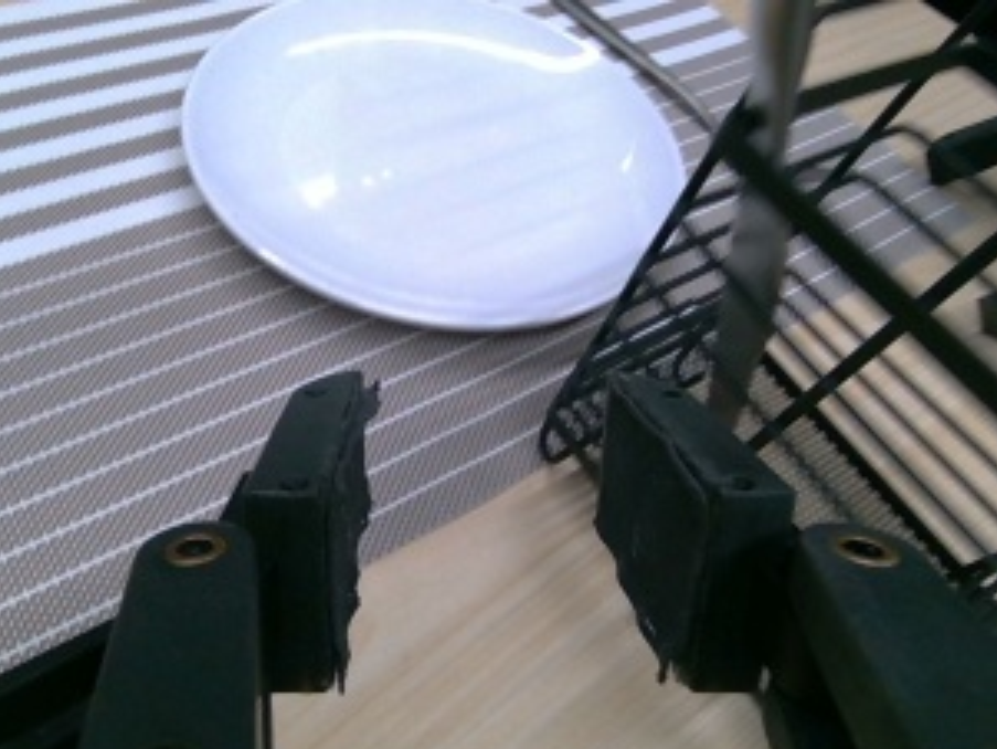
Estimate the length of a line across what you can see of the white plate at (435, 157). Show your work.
Actual span ≈ 19.3 cm
Edge pixels: (193, 165), (680, 165)
Apparent span = 680 - 193 = 487 px
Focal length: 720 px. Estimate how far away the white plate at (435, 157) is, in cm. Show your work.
Distance = focal length × actual span / apparent span = 720 × 19.3 / 487 = 28.5 cm
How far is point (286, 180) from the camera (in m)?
0.276
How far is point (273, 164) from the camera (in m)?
0.279
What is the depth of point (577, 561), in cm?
21.9
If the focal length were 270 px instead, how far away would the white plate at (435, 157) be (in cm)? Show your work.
Distance = focal length × actual span / apparent span = 270 × 19.3 / 487 = 10.7 cm
